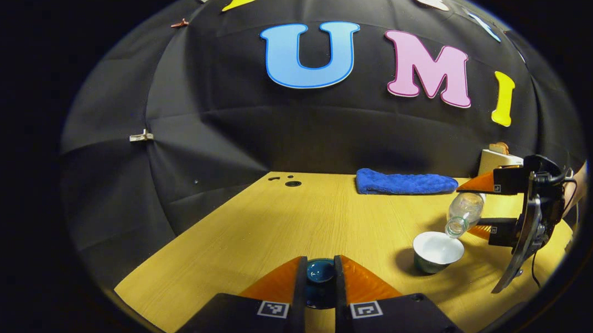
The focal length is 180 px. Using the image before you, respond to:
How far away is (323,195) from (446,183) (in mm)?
403

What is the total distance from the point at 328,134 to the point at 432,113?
1.300 ft

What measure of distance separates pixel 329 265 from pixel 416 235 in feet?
0.827

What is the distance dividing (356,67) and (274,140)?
0.417 m

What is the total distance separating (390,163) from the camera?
58.2cm

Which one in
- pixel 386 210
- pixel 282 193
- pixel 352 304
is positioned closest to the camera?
pixel 352 304

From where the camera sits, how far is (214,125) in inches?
25.02

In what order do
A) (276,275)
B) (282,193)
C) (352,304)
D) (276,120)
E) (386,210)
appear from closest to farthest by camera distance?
1. (352,304)
2. (276,275)
3. (386,210)
4. (282,193)
5. (276,120)

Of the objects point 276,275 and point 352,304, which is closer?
point 352,304

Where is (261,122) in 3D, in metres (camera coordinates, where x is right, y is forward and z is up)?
(-0.131, 0.620, 0.184)

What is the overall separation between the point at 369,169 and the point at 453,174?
1.262 feet

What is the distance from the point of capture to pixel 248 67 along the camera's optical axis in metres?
0.519

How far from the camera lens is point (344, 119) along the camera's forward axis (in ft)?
1.829

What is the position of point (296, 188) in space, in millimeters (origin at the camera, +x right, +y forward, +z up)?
(0, 565, -79)

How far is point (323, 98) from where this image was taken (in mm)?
539

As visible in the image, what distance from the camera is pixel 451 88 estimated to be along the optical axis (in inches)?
15.09

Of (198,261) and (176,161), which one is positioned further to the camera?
(176,161)

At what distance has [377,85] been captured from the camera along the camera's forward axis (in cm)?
48.1

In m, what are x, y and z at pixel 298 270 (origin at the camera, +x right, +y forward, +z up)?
(-0.001, 0.106, -0.084)

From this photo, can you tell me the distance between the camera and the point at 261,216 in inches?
14.70

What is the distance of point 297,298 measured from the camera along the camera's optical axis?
0.069m

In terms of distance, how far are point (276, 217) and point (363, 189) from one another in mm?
274

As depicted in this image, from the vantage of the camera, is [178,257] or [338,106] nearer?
[178,257]
